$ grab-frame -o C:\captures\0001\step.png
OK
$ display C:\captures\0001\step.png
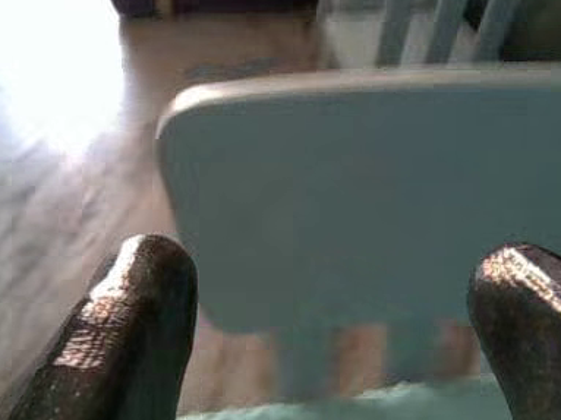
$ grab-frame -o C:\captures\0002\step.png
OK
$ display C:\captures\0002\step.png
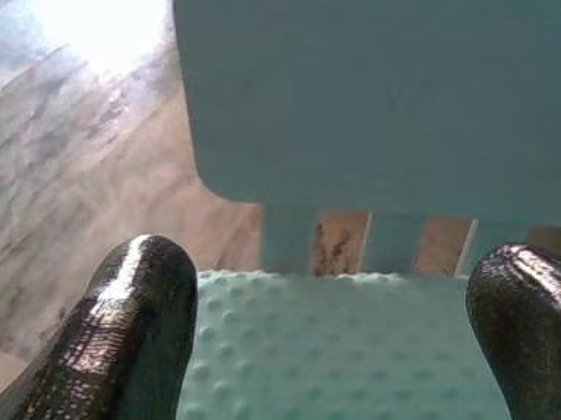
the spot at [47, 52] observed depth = 1.39m.
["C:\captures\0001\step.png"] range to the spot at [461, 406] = 0.42m.
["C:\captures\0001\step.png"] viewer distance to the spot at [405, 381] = 0.51m.
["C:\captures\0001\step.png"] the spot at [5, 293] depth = 1.07m.
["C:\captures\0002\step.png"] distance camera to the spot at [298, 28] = 0.40m.
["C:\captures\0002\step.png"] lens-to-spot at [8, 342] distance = 0.89m.
